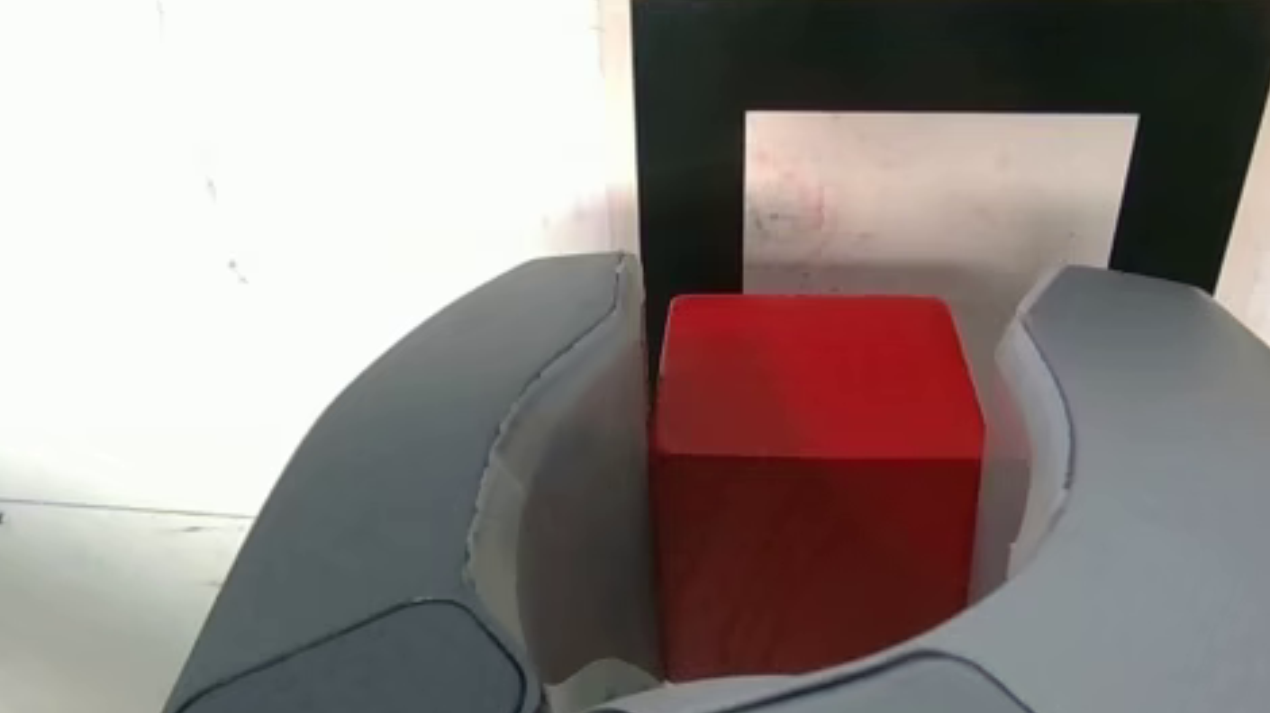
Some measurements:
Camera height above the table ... 16.8 cm
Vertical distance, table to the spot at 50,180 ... 0.0 cm
